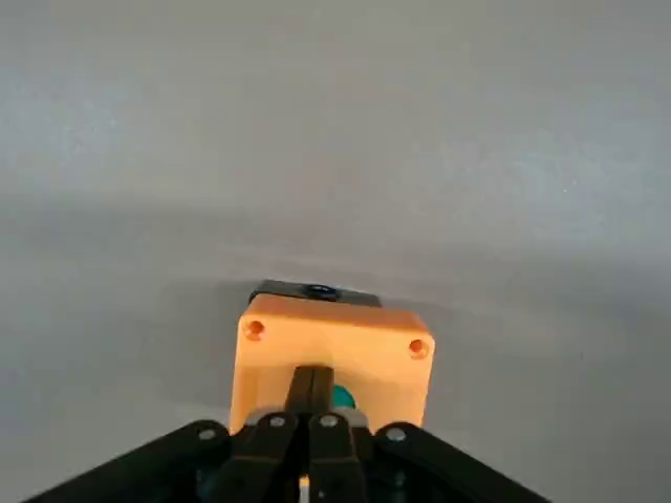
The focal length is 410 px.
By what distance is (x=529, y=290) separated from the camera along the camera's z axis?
0.777ft

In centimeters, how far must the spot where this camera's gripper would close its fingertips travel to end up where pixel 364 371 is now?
2.1

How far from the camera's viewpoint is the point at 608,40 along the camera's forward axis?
0.219m

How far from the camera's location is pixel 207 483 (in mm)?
77

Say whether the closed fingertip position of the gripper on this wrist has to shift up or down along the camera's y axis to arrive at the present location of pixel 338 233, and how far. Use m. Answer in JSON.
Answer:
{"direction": "up", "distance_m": 0.064}

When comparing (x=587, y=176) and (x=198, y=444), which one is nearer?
(x=198, y=444)

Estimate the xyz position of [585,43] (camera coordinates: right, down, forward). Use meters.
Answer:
(0.135, -0.116, 0.219)

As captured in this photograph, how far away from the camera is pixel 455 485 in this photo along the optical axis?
0.084 m

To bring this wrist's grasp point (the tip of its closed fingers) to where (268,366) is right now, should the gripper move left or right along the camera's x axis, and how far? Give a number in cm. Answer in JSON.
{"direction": "left", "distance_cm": 1.9}

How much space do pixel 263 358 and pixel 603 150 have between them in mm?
215

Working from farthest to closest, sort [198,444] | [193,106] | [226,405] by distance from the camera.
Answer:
[226,405] → [193,106] → [198,444]

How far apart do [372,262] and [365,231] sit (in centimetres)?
1.9

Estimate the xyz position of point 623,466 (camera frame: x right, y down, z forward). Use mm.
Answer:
(179, 131, 252)

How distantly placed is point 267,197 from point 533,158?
15.0cm

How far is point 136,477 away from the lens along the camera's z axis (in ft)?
0.285

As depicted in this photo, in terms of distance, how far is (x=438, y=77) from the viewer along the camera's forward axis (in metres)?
0.221

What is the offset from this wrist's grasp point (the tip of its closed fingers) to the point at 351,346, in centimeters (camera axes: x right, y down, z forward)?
(1.4, -1.5, 0.6)

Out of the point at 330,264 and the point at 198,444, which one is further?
the point at 330,264

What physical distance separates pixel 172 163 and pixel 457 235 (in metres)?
0.165

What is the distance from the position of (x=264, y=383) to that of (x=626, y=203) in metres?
0.221

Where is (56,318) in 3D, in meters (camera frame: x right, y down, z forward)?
(-0.165, 0.036, 0.236)

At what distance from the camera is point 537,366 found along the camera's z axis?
9.57 inches

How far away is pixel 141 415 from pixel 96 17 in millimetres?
226

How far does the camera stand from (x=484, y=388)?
0.802 feet

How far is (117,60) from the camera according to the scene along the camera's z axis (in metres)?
0.218

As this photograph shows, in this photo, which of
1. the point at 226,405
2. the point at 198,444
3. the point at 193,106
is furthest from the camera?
the point at 226,405

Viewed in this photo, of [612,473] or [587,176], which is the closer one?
[587,176]
